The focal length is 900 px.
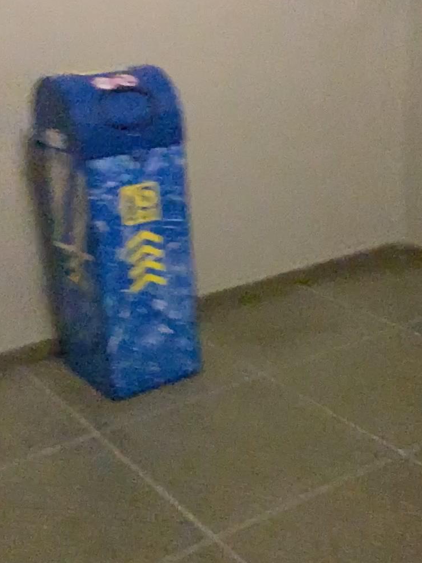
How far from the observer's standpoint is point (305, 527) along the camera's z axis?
2353 mm

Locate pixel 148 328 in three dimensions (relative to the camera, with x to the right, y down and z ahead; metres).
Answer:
(-0.22, 0.16, 3.18)

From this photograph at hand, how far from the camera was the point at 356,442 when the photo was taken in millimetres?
2747

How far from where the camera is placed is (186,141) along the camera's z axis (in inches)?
144

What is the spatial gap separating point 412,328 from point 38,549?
1.80m

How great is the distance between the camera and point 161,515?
246 cm

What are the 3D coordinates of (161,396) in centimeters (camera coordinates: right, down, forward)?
(-17, 40, 314)

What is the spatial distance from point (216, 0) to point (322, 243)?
1150mm

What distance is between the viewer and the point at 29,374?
3.37 m

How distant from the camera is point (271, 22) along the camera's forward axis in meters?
3.67

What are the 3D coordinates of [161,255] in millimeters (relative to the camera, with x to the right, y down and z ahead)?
(-170, -88, 3127)

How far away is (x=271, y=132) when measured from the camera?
381 cm

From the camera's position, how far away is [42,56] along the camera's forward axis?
10.6ft

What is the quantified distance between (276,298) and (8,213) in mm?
1224

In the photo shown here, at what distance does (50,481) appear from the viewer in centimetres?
266
